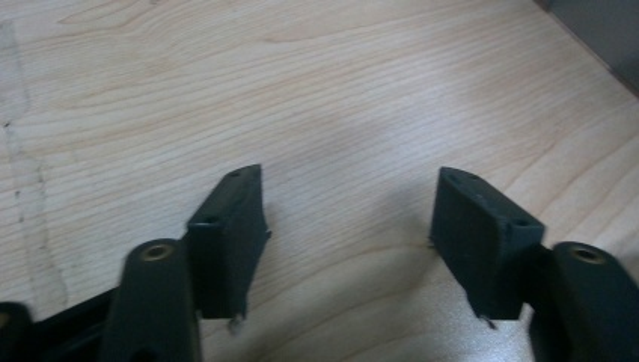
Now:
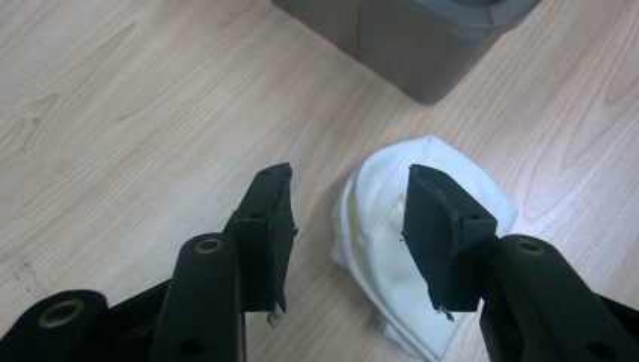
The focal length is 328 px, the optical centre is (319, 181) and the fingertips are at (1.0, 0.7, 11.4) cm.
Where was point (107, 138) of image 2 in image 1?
[238, 56]
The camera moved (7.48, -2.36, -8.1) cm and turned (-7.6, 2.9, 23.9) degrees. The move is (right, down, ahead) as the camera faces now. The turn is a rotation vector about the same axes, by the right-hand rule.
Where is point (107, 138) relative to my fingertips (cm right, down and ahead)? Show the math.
Same point in image 1: (238, 56)
Lens distortion: small
Without the rotation = (238, 56) rotated by (7.6, -2.9, -23.9) degrees = (159, 53)
Shift in y = 53 - 138 = -85 px
Pixels from centre = 53 - 181 = -128 px
Depth = (focal length * move down - pixels from centre * move ahead) / shift = (328 * (-2.36) - (-128) * (-8.1)) / (-85) = (-774.08 - 1036.8) / (-85) = -1810.88 / (-85) = 21.3 cm
Right of the camera = (x - centre x) * depth / focal length = (107 - 319) * 21.3 / 328 = -13.8 cm
Down from the camera = (y - centre y) * depth / focal length = (138 - 181) * 21.3 / 328 = -2.8 cm
Offset = (right, down, depth) - fingertips = (-13.8, -2.8, 21.3) - (1.0, 0.7, 11.4) = (-14.8, -3.5, 9.9) cm
Is that point where the fingertips would close? no
